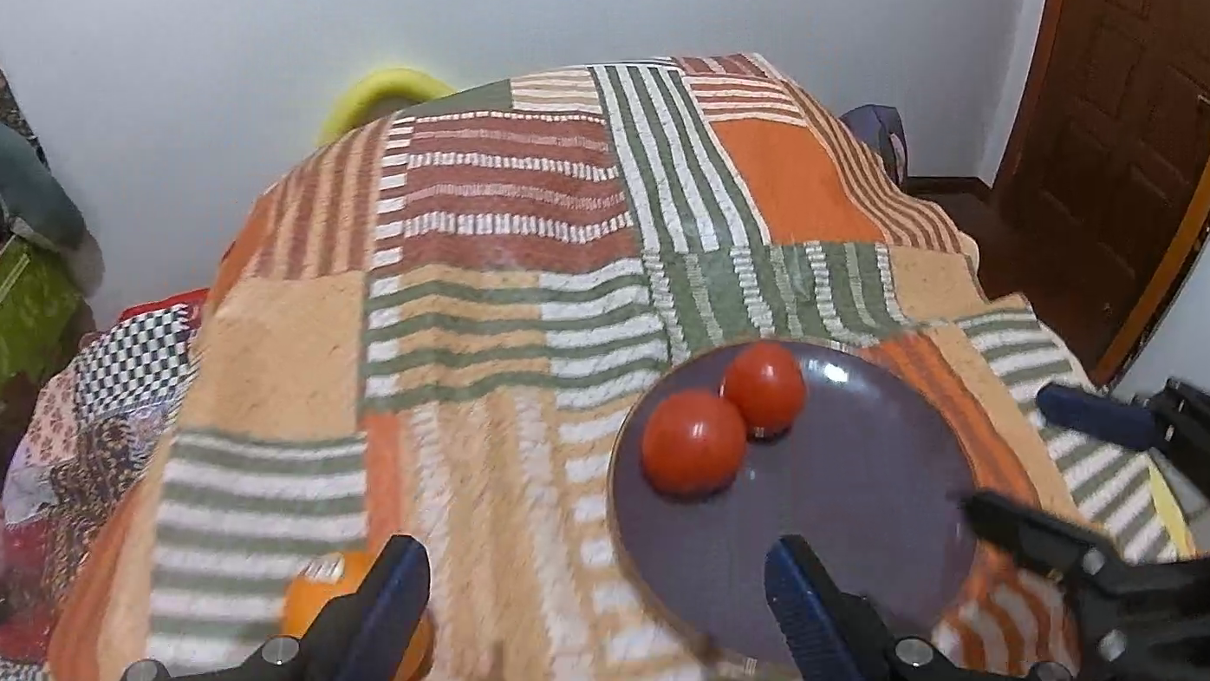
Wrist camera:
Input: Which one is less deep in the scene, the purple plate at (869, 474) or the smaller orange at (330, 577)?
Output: That would be the smaller orange.
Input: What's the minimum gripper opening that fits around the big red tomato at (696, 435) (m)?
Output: About 0.049 m, judging by the image.
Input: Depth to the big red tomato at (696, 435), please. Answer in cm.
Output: The big red tomato at (696, 435) sits about 23.5 cm away.
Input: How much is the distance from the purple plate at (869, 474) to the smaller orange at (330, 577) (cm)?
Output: Best guess: 26.6 cm.
